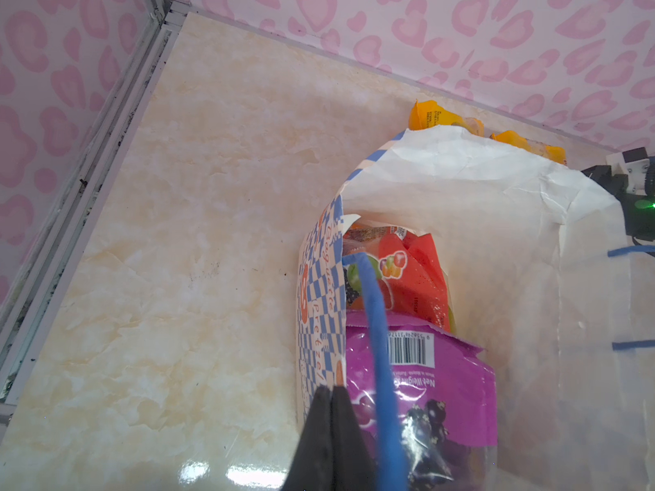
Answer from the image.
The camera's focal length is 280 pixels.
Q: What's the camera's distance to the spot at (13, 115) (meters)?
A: approx. 0.336 m
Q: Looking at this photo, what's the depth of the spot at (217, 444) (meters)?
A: approx. 0.335 m
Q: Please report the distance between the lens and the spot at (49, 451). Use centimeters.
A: approx. 30.5 cm
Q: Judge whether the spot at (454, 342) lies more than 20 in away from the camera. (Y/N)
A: N
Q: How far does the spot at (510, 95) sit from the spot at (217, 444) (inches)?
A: approx. 31.4 in
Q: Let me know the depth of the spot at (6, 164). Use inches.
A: approx. 13.4 in
